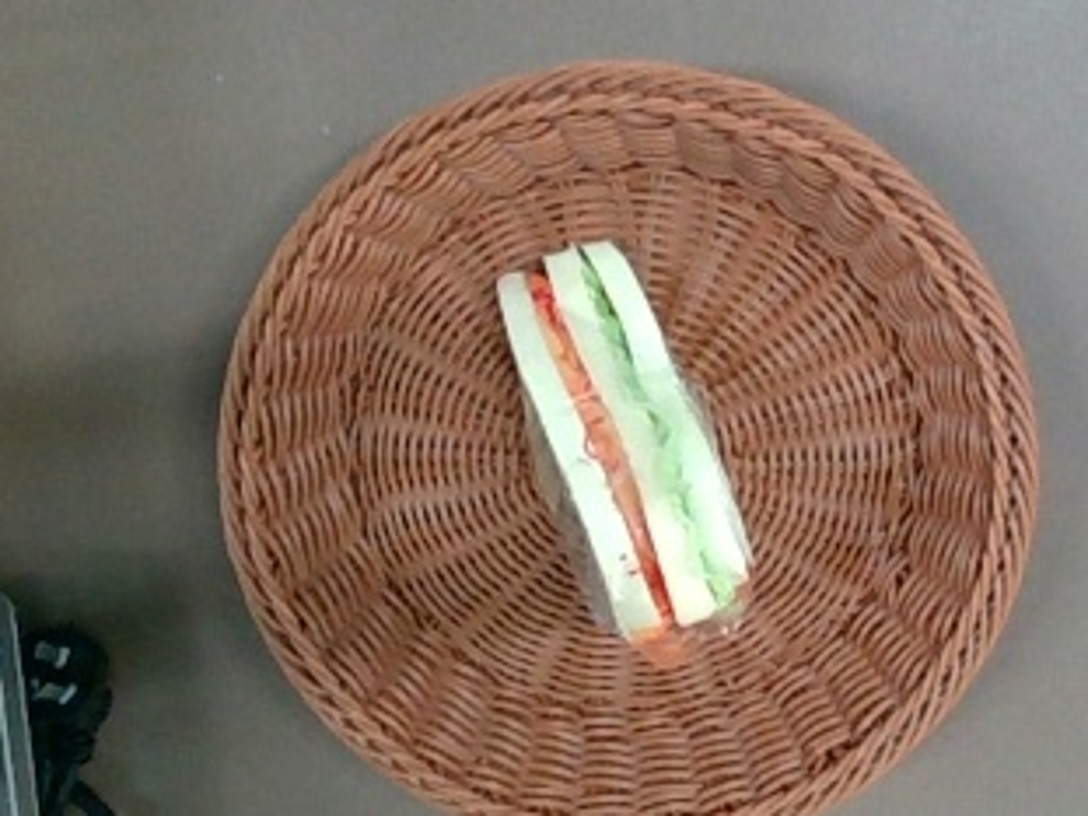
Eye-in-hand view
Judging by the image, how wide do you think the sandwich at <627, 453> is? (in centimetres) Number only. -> 5.3
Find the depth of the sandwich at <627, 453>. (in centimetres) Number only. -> 44.5
